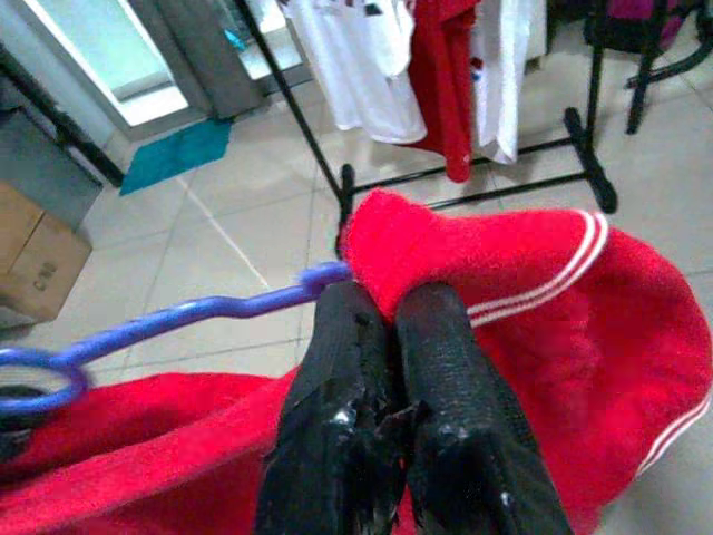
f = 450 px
Depth estimate for the point at column 468, row 269, please. Give it in centimetres. Tell me briefly.
Approximately 9.0 centimeters.
Give me the range from the camera to the point at column 420, row 370. Give it in centimetres. Tell me briefly.
Close to 6.5 centimeters.
Can you tell how far the point at column 343, row 299 is from the camera? Give it in centimetres. Answer in a sentence.
Its depth is about 8.2 centimeters.
How far does the point at column 393, row 484 lie from the point of view of this shot? Give it in centimetres. Answer in a sentence.
It's about 6.1 centimeters away.
Distance of the point at column 673, row 275 from the lens? Give it in centimetres. Answer in a sentence.
The camera is 12.8 centimeters from the point at column 673, row 275.
Which of the point at column 663, row 352 and the point at column 472, row 48 is the camera farther from? Answer in a sentence.
The point at column 472, row 48 is further.
If you measured straight from the point at column 673, row 275 to the point at column 472, row 48 with a ruler, what would you get? Give it in centimetres. Tell me briefly.
approx 83.5 centimeters
